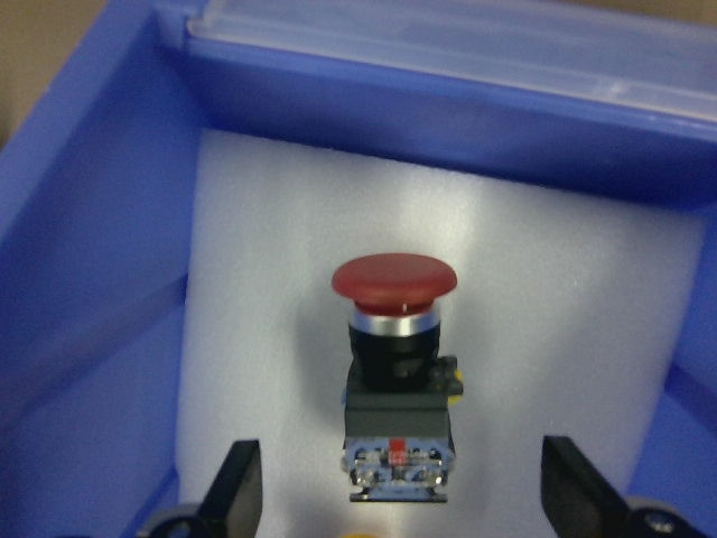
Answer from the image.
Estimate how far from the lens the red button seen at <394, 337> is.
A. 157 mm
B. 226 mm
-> A.
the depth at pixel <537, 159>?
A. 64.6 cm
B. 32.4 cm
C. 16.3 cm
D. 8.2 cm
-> C.
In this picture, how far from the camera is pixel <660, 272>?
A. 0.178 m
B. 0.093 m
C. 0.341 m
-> A.
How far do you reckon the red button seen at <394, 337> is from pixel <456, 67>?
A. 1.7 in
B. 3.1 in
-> B.
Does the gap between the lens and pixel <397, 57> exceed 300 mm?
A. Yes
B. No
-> B.
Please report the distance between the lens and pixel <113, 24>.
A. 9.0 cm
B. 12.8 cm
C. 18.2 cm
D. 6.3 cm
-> B.
